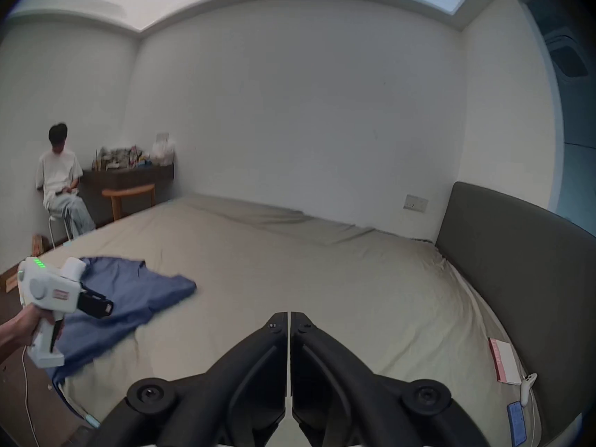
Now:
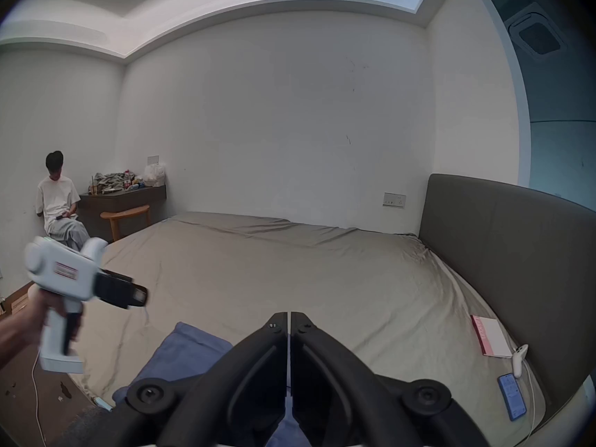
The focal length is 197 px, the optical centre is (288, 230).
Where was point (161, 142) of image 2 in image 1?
[173, 119]
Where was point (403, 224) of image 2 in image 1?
[422, 230]
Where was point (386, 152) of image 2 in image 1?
[412, 153]
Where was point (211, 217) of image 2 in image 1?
[219, 202]
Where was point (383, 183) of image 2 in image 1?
[406, 184]
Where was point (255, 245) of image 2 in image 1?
[267, 239]
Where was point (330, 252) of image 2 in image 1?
[349, 253]
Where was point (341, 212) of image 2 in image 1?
[359, 210]
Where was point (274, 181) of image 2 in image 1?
[292, 170]
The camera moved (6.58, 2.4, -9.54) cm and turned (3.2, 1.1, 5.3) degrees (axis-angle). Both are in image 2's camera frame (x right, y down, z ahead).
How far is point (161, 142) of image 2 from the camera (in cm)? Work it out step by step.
Same point in image 1: (173, 119)
Lens distortion: too large to triangulate
Depth by eye ≈ 153.7 cm
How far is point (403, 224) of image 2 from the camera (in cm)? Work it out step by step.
Same point in image 1: (422, 230)
Lens distortion: too large to triangulate
Depth by eye ≈ 136.9 cm
